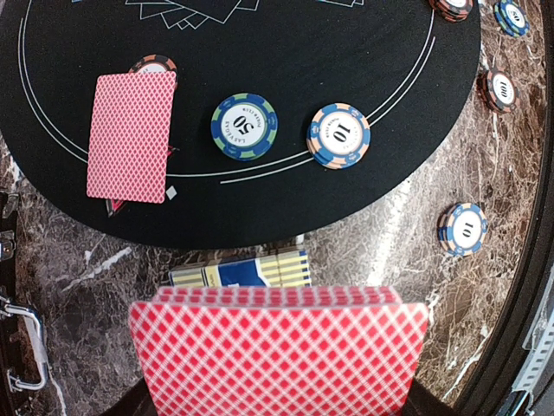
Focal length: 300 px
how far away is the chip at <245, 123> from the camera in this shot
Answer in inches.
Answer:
~6.7 inches
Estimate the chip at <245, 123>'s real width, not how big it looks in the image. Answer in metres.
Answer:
~0.040 metres
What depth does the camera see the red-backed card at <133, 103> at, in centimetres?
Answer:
~17.7 centimetres
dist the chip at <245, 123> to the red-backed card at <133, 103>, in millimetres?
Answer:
~80 millimetres
